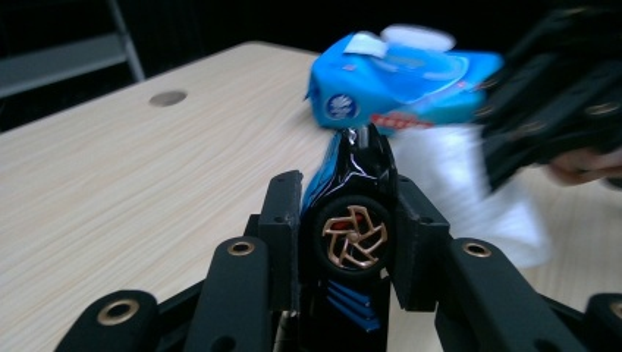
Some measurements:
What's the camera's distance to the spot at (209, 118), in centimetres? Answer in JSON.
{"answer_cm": 38.9}
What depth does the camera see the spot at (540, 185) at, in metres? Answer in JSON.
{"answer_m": 0.277}
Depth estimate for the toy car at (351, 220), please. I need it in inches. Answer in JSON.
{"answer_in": 3.2}
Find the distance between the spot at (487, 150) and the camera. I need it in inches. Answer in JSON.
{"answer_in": 5.3}
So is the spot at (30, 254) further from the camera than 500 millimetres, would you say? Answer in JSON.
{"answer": false}
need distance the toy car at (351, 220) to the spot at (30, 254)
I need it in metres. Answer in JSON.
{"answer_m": 0.271}
